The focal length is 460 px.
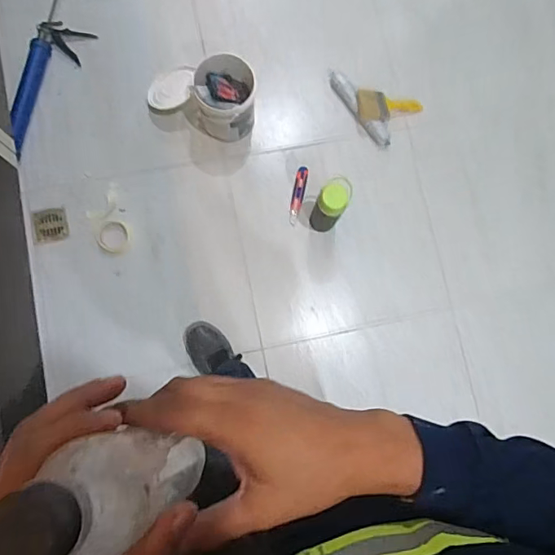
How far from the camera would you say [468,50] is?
154.8 cm

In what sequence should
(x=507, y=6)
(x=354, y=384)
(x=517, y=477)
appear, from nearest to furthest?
(x=517, y=477) < (x=354, y=384) < (x=507, y=6)

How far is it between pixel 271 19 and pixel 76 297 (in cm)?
108.3

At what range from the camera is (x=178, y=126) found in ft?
4.82

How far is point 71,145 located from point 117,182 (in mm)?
187

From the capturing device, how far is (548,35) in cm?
153.8

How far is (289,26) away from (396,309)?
3.241ft

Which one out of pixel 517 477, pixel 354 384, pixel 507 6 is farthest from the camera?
pixel 507 6

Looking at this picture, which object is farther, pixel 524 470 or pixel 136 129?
pixel 136 129

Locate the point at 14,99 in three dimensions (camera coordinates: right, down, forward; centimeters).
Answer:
(-79.8, -54.1, 141.9)

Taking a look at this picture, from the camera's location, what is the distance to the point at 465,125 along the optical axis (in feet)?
5.01

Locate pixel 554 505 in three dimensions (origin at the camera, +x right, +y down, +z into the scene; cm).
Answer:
(17.7, 14.5, 29.1)

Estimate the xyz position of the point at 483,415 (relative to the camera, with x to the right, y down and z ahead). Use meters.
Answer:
(0.618, 0.413, 1.373)

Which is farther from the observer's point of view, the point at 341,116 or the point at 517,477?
the point at 341,116

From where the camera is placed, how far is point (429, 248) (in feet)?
4.80

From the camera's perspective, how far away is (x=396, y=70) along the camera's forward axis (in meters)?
1.53

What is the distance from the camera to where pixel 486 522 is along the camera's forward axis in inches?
11.54

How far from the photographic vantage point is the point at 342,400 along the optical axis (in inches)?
54.24

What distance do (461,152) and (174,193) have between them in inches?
37.33

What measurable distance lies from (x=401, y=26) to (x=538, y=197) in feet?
2.43

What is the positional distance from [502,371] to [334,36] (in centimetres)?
120.5

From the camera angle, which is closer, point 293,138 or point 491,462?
point 491,462

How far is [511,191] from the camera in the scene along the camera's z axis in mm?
1557
